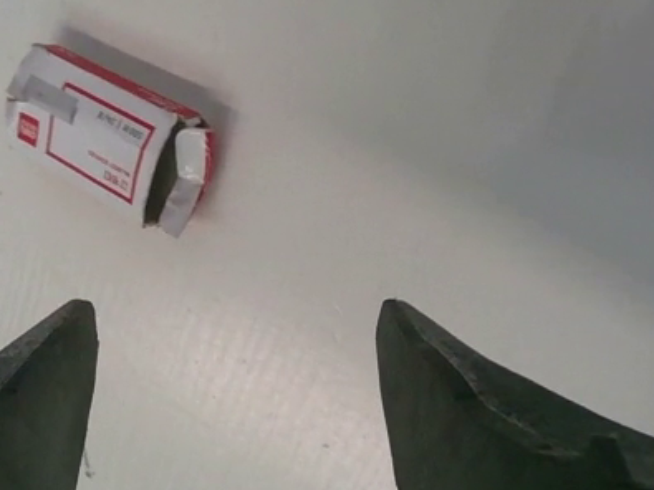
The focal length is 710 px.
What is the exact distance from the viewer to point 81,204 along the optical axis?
0.246m

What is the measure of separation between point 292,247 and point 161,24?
8.5cm

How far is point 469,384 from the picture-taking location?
10.1 centimetres

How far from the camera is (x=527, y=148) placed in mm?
183

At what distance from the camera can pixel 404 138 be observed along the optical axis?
195mm

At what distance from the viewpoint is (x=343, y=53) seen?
0.657ft

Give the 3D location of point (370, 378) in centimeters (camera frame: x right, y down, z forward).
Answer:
(1.2, 3.8, 20.7)

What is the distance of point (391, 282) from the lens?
0.659 ft

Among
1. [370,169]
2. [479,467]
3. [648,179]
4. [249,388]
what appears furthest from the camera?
[249,388]

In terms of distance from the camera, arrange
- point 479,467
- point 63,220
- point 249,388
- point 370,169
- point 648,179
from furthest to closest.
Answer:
1. point 63,220
2. point 249,388
3. point 370,169
4. point 648,179
5. point 479,467

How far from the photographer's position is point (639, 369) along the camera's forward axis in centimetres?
17.8

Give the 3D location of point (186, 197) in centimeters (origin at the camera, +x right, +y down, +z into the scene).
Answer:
(-4.4, -1.5, 21.8)

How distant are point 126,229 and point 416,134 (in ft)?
0.347

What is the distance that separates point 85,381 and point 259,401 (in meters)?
0.097

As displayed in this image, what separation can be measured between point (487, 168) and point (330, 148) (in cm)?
4.4

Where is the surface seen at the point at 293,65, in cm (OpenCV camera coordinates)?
(-1.0, -5.2, 20.7)

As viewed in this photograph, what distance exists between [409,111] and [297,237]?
0.049 metres

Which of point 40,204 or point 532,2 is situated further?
point 40,204

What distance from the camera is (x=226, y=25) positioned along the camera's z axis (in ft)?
0.706

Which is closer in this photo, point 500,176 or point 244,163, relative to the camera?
point 500,176

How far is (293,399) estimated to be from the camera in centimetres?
21.7

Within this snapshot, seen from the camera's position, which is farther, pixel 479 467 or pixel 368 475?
pixel 368 475

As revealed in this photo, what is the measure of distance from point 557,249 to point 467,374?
3.45 inches
